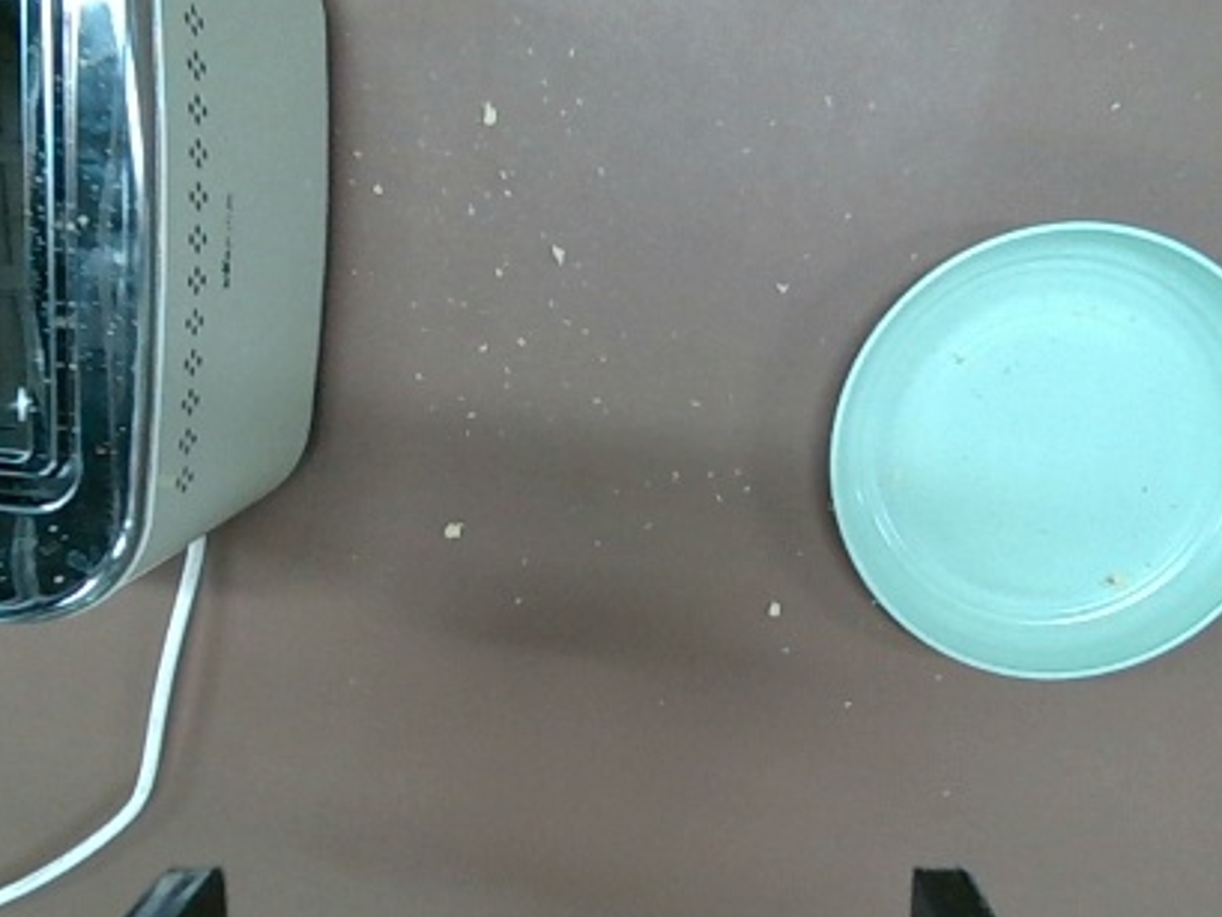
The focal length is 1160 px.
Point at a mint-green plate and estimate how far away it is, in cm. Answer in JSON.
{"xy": [1065, 455], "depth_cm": 50.8}
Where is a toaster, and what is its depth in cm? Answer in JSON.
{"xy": [1, 150], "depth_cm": 37.1}
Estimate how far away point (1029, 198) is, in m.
0.491
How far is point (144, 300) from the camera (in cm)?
33.8
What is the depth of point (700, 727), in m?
0.547
